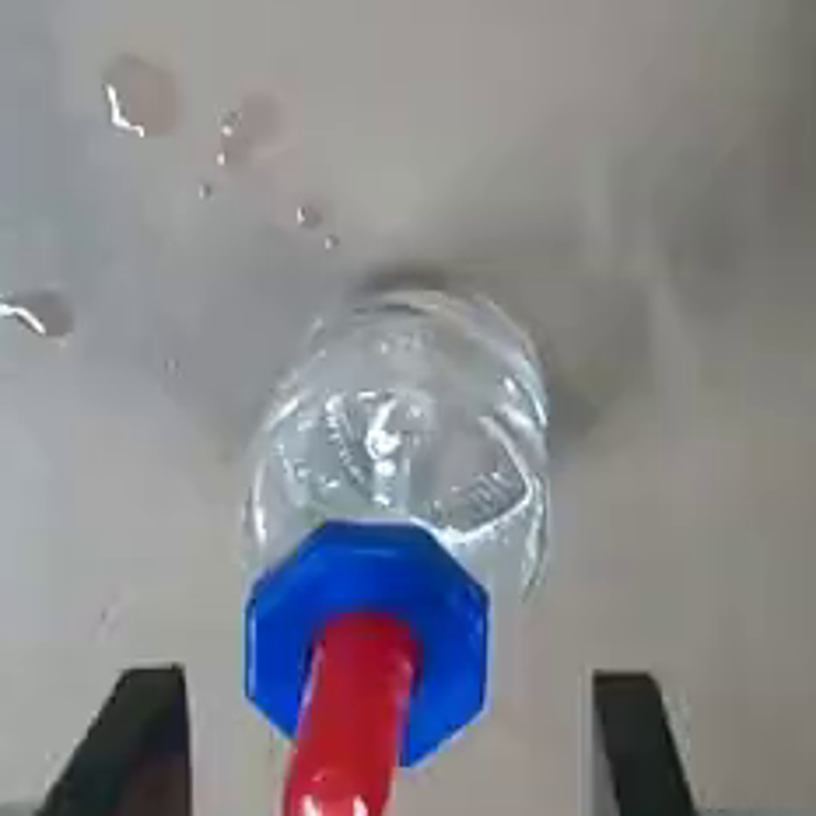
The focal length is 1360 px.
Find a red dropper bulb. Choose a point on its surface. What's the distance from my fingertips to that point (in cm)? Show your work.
Where the fingertips would meet: pixel (396, 729), depth: about 15.6 cm
Red dropper bulb: pixel (369, 653), depth: about 18.6 cm
Ahead = object depth - fingertip depth = 18.6 - 15.6 = 3.0 cm
Right of the fingertips: about -0.5 cm
Down from the fingertips: about 0.0 cm
Distance = sqrt(ahead^2 + right^2 + down^2) = sqrt(3.0^2 + (-0.5)^2 + 0.0^2) = 3.0 cm
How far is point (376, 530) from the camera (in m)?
0.198
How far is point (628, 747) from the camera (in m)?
0.127
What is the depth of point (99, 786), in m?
0.120
